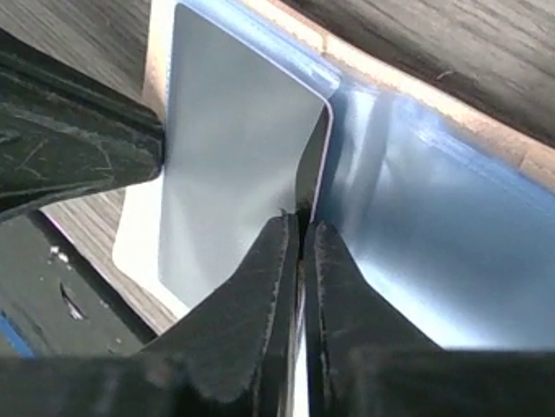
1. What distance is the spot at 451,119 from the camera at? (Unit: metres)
0.127 m
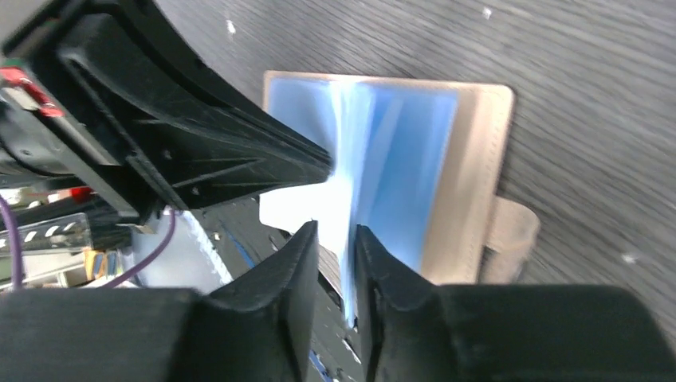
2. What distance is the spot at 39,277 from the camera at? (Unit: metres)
3.429 m
